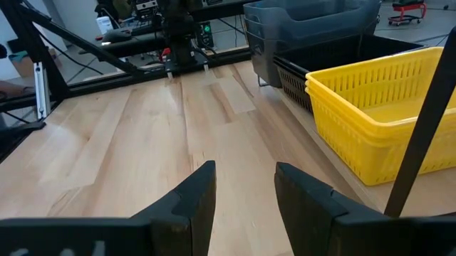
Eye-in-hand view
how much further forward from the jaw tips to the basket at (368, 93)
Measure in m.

0.172 m more.

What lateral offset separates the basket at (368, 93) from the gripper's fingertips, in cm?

Around 15.6 cm to the right.

